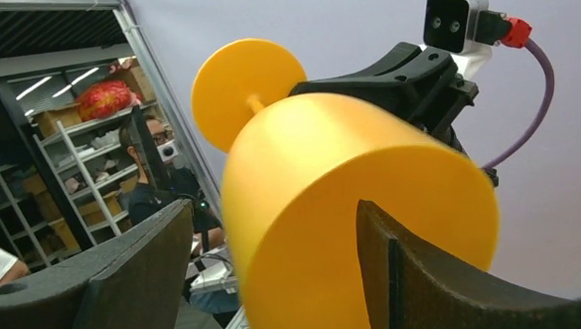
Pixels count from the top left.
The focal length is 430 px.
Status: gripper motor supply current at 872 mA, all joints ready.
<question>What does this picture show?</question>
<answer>A yellow goblet-shaped object is seen close up between dark gripper fingers, with a black mechanical device behind it and a person near shelves in the background.</answer>
<question>Depth comparison between point (168,32) and the point at (300,176): which is farther?</question>
<answer>point (168,32)</answer>
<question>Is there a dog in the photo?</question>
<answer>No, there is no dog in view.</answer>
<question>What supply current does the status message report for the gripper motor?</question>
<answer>872 mA</answer>
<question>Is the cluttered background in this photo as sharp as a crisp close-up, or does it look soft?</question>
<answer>The background looks somewhat soft and lacks fine detail.</answer>
